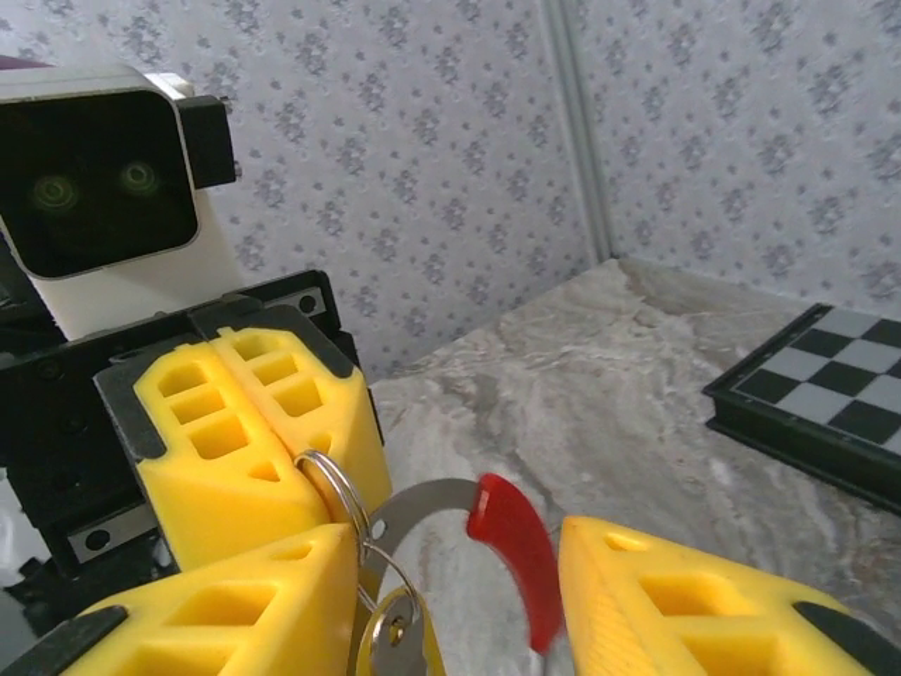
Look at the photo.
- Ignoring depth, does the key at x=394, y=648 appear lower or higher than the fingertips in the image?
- lower
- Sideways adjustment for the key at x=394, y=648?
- 1.2 centimeters to the left
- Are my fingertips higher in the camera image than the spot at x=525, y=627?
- yes
